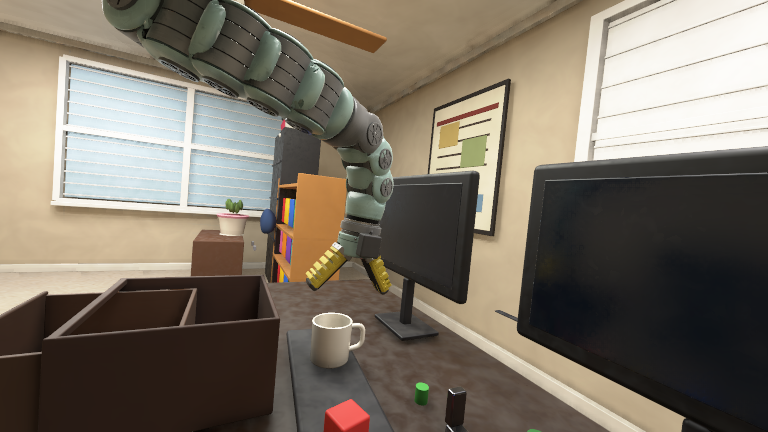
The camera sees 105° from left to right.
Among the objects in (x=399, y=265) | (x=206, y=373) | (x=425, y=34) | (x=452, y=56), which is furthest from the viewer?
(x=452, y=56)

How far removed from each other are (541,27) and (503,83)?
0.44 meters

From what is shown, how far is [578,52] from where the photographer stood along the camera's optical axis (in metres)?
2.00

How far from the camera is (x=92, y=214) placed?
11.961 feet

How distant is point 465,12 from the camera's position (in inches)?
92.16

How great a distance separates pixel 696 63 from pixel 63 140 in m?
5.59

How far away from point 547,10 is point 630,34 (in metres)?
0.71

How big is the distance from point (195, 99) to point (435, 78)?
3.18 m

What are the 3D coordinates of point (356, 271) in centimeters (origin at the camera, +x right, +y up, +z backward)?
(-45.8, -92.4, -493.4)

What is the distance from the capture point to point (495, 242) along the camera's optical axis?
8.244ft

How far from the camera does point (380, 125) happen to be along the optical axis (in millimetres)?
448

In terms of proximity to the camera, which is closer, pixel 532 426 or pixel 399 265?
pixel 532 426

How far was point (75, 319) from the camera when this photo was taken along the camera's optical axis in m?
0.44

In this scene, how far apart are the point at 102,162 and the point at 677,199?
5018 mm

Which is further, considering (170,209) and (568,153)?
(170,209)

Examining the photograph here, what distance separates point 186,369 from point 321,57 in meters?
3.51

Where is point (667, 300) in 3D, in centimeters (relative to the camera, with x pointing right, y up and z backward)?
(35.1, -10.5, -36.7)

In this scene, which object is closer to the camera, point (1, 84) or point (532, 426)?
point (532, 426)

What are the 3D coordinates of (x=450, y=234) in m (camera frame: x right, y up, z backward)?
(0.165, -0.046, -0.733)

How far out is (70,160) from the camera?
136.31 inches

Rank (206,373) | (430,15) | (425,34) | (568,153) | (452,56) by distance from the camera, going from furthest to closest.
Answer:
1. (452,56)
2. (425,34)
3. (430,15)
4. (568,153)
5. (206,373)

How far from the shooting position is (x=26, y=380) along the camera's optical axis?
1.256 feet

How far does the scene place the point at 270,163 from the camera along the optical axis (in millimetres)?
4467
